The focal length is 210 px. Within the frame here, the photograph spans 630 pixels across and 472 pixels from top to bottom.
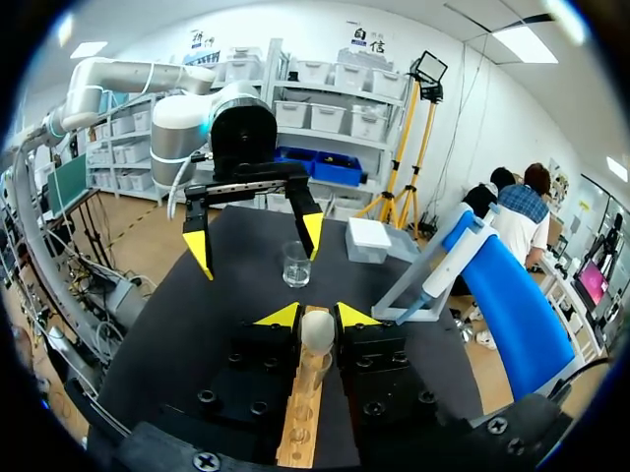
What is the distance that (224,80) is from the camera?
1.438 meters

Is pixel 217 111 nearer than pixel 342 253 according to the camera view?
Yes

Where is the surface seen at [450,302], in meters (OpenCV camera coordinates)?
(1.131, 0.620, 1.462)

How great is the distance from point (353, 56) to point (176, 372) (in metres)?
2.543

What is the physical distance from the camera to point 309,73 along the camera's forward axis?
1.406m

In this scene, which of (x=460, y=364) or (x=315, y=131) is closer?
(x=460, y=364)

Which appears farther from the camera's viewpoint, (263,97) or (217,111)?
(263,97)

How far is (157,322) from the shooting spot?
0.284m

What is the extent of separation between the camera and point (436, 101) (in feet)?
4.553

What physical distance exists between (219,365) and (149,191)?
9.526 ft

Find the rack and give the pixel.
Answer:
[301,425]

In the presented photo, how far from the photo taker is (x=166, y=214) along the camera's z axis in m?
1.908

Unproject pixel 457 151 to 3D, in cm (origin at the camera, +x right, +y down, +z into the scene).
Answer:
(168.5, -96.5, 200.4)

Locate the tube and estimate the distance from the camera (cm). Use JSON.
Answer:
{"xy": [316, 331], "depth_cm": 8.6}

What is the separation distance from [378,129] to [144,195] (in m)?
2.908

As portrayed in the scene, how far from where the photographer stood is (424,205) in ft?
7.819

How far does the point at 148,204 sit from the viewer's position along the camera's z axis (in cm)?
203.5

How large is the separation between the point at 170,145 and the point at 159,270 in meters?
1.510

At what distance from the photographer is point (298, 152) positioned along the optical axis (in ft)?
6.710
